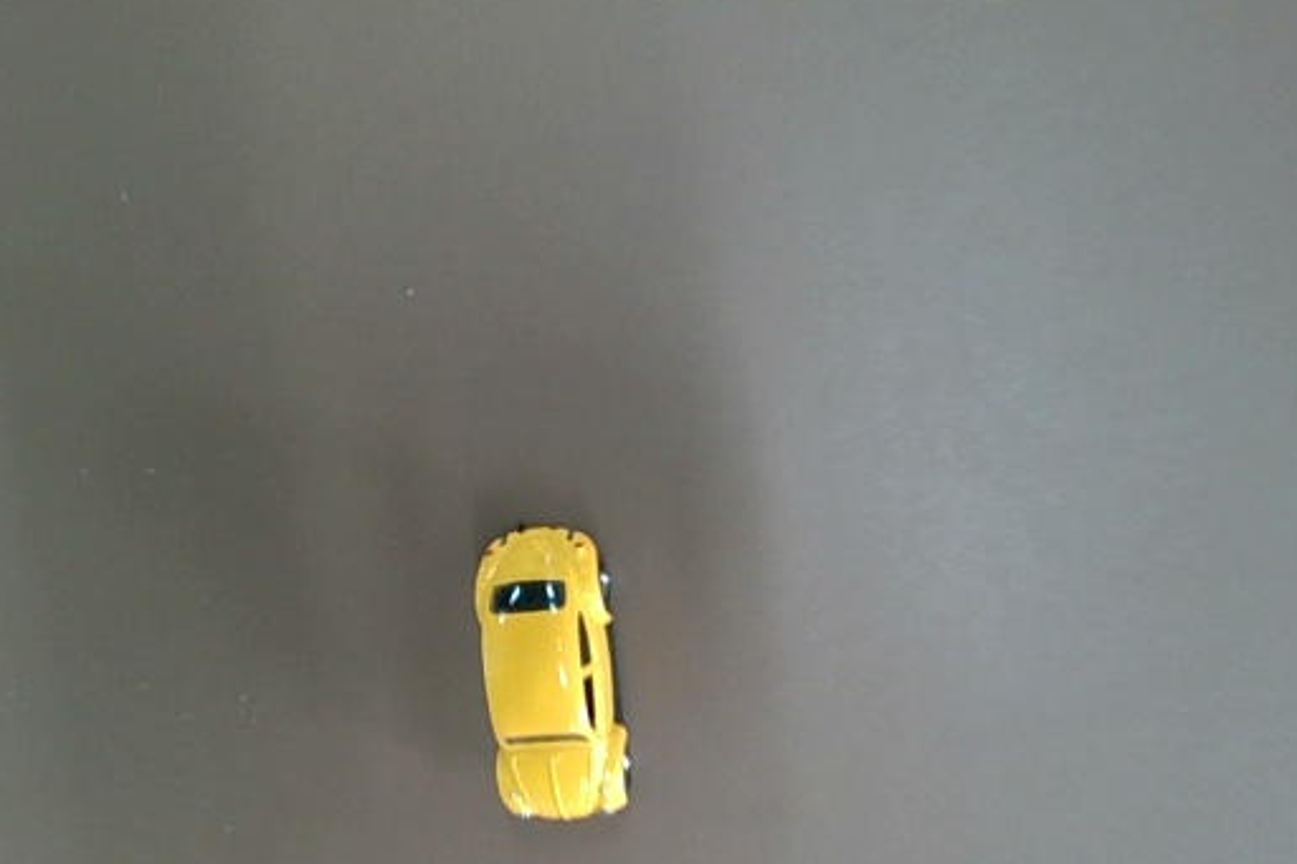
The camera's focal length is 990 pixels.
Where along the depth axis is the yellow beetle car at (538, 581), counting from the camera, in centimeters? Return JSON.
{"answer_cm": 33.2}
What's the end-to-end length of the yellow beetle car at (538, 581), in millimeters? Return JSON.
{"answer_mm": 103}
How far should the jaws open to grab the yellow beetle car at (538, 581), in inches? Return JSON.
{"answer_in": 1.8}
